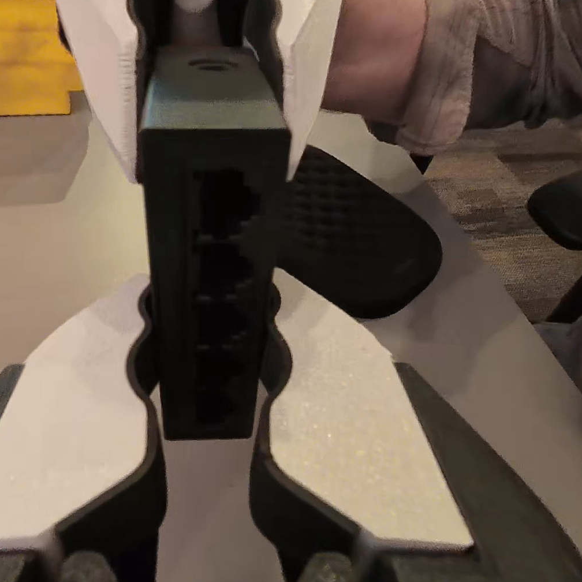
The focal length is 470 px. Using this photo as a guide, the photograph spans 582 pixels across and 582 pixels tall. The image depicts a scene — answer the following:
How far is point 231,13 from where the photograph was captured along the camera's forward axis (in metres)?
0.167

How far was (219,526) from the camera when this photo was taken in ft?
0.749

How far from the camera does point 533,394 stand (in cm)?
33.9

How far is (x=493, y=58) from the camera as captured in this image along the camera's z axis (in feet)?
1.181

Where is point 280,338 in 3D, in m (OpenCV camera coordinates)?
(-0.004, 0.011, 0.099)

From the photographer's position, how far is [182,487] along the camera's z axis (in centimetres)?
23.5

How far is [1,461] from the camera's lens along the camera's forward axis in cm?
6.4

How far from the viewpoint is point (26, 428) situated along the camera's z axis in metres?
0.070

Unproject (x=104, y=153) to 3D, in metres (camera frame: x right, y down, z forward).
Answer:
(-0.169, -0.119, 0.391)

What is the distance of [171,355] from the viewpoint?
3.99 inches

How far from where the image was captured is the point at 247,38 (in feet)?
0.404

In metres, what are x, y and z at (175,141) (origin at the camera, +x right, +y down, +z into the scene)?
(-0.020, -0.024, 0.074)
